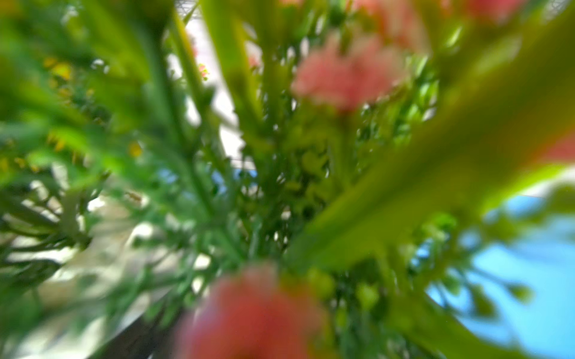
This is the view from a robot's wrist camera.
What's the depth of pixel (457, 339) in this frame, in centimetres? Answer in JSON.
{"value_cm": 6.2}
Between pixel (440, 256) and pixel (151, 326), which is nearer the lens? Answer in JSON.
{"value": "pixel (151, 326)"}
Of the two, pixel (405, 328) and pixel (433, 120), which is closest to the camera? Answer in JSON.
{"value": "pixel (433, 120)"}
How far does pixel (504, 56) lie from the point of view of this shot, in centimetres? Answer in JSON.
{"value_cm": 6.3}
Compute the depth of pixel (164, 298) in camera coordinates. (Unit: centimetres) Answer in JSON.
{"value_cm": 7.6}
